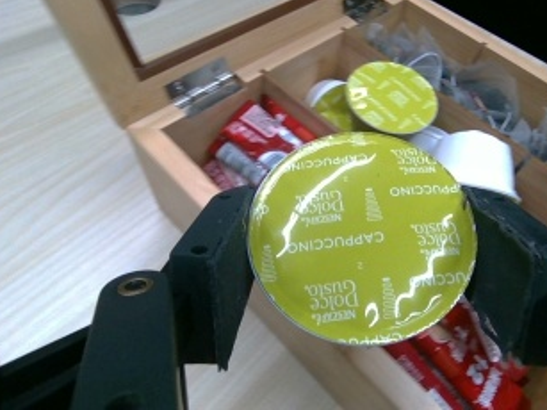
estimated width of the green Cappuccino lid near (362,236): 2 in
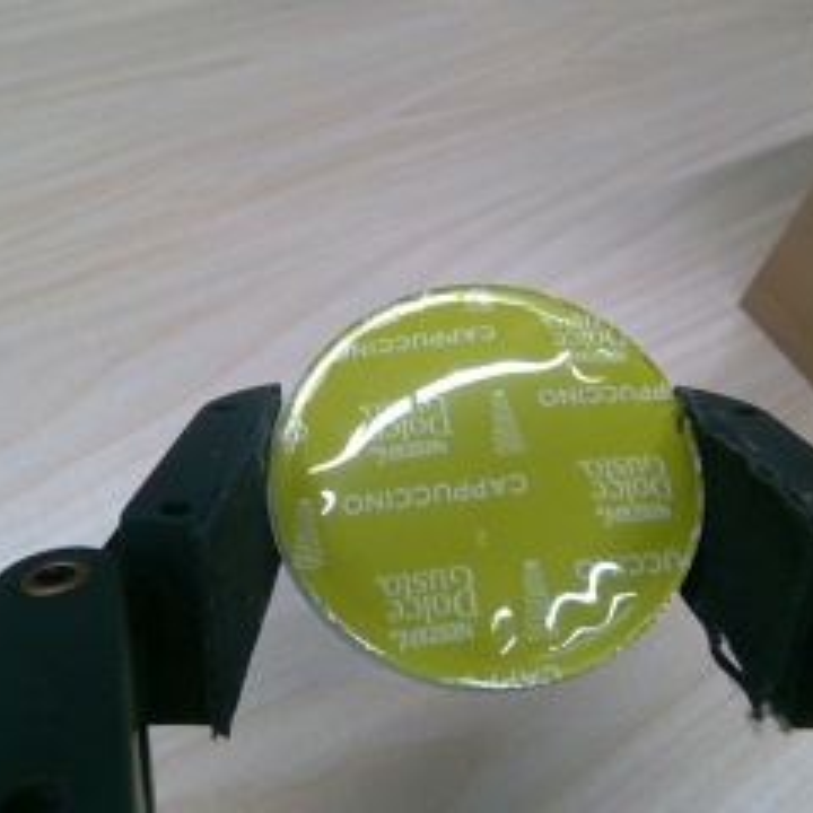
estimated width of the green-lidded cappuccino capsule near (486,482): 2 in
